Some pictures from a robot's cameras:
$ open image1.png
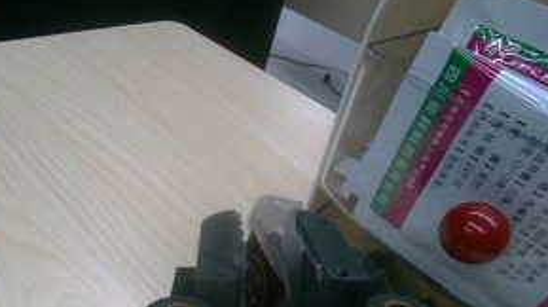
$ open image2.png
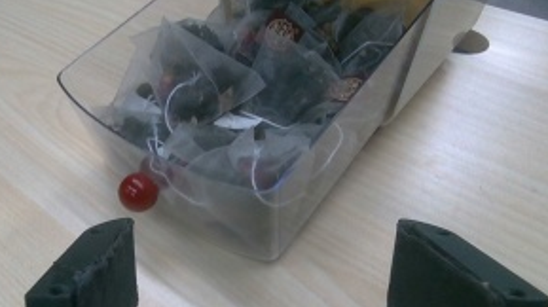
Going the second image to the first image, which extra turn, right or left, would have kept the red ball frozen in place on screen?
Right.
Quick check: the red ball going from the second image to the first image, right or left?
Right.
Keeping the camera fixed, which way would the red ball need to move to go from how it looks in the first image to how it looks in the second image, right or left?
Left.
